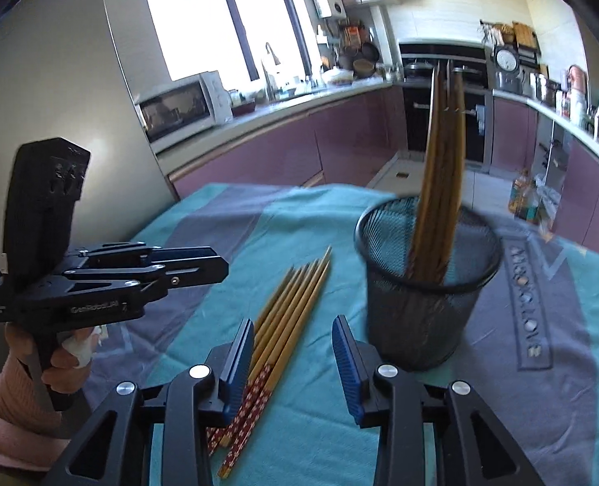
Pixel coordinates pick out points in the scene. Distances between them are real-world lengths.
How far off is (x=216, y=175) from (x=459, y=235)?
0.730 metres

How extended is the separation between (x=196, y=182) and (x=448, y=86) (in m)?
0.695

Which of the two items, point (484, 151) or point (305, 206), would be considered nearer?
point (305, 206)

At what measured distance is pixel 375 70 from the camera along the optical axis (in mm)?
2050

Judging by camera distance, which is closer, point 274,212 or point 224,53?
point 274,212

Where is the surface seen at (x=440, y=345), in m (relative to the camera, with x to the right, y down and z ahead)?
(0.092, 0.065, 0.135)

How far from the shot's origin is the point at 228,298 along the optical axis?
25.1cm

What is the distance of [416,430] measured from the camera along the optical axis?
4.7 cm

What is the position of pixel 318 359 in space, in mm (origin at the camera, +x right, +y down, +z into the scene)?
(15, 89, 179)

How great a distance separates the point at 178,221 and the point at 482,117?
2242mm

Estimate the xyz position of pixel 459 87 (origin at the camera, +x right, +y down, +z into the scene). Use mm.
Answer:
(114, -114, 129)

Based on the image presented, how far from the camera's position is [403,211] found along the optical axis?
0.163 meters

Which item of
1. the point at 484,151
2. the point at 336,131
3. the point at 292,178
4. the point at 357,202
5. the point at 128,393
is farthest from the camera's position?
the point at 484,151

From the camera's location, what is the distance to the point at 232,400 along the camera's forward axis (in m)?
0.068

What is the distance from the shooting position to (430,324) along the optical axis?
0.120 meters

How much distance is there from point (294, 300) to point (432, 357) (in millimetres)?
133

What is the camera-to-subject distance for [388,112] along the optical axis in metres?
1.838

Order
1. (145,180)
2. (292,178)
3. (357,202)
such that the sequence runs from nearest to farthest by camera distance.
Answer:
(357,202) → (145,180) → (292,178)

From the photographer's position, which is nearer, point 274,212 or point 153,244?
point 274,212

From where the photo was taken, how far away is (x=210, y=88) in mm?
795

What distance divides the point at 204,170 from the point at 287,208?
0.475 m

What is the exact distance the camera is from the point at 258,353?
0.191 meters

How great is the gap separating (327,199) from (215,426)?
32.1cm
